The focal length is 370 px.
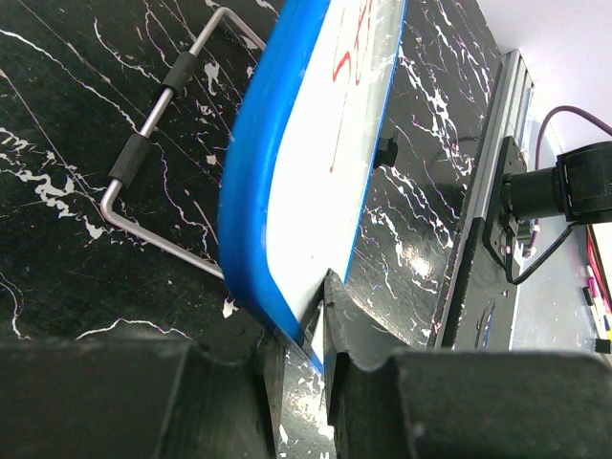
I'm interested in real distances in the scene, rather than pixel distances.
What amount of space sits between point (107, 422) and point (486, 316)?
0.46m

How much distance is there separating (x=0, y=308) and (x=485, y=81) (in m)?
0.59

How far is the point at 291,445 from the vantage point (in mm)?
233

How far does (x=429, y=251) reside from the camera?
370 mm

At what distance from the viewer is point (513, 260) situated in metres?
0.48

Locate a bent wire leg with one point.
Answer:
(130, 160)

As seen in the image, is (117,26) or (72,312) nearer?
(72,312)

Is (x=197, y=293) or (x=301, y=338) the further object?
(x=197, y=293)

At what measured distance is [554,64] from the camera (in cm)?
64.1

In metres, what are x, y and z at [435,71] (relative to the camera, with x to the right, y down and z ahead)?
(0.148, -0.187, 0.428)

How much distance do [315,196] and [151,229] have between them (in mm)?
135

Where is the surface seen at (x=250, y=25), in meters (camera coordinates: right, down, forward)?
(-0.039, -0.142, 0.253)

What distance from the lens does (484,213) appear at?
1.500 ft

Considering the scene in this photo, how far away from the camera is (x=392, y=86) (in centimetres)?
36.2

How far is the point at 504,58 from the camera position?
63.6 cm

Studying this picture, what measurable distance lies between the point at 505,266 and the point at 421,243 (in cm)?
18.0

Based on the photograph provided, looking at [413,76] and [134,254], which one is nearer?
[134,254]

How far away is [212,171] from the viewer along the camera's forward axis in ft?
0.72
